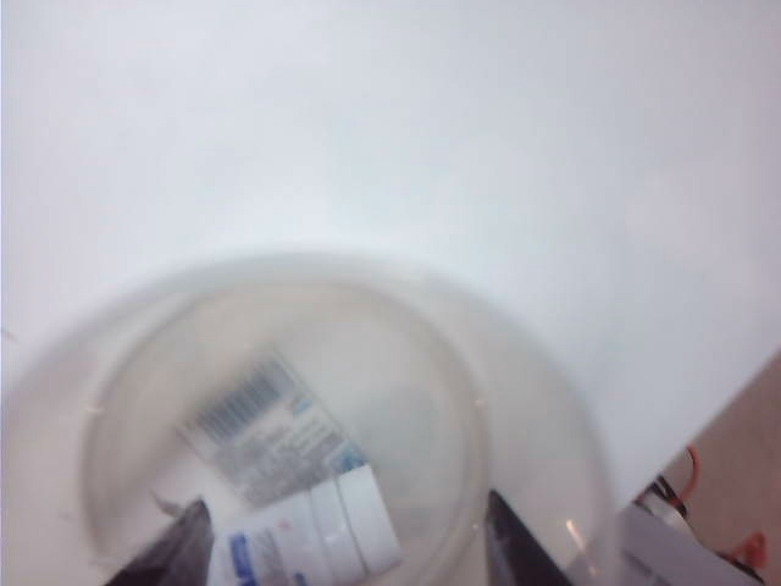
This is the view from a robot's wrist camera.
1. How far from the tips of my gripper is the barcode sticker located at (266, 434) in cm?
10.2 cm.
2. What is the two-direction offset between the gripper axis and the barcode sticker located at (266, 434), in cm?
Left 3.7 cm; down 5.4 cm.
